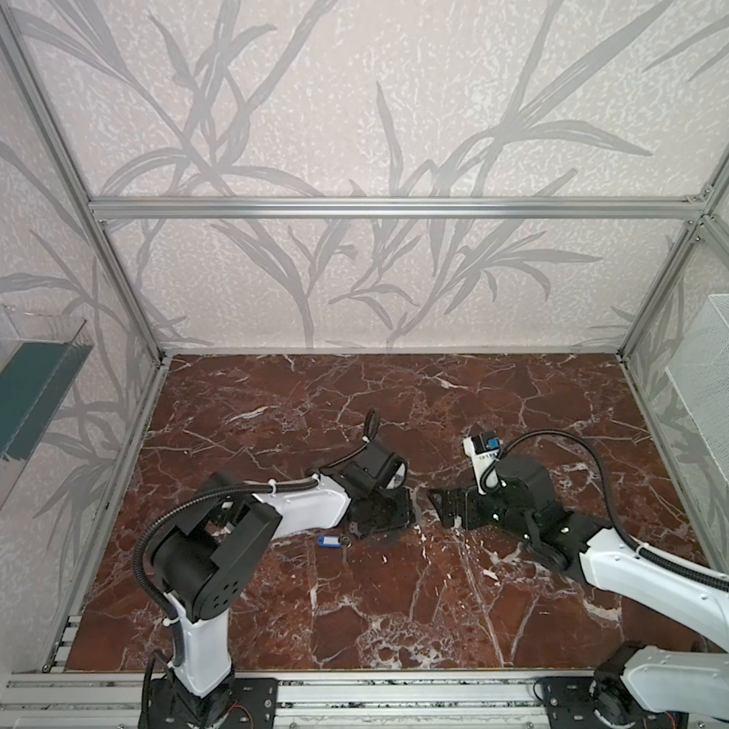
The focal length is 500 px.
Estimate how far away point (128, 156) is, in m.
0.909
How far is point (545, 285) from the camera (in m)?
1.154
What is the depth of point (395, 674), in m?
0.786
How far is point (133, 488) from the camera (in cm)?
99.8
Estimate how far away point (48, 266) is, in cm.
88.4
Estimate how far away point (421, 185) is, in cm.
96.2
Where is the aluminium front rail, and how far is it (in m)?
(30, 705), 0.764 m
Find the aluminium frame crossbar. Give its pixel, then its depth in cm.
(667, 209), 97.3 cm
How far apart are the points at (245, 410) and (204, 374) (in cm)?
16.0
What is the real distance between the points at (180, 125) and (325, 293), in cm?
43.5
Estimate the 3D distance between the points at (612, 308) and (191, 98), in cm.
100.5
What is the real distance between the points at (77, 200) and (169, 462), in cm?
53.7
